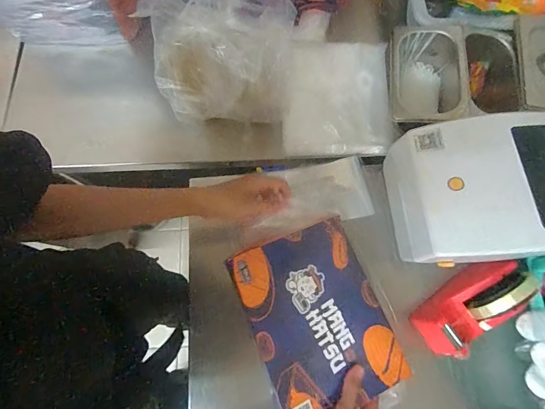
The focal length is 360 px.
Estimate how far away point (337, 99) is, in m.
0.603
